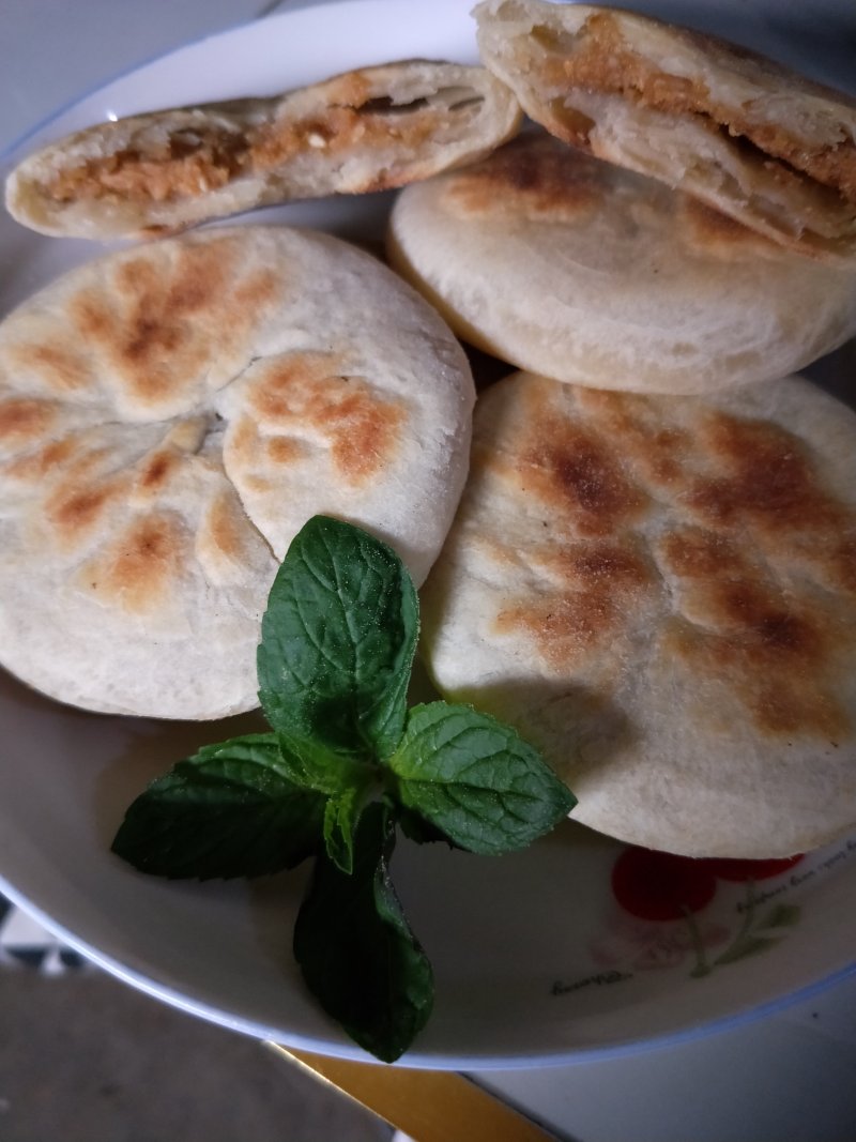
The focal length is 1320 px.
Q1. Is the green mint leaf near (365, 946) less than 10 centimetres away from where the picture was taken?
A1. no

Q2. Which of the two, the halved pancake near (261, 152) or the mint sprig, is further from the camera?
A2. halved pancake

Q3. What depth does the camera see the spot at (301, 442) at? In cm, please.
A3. 21.4

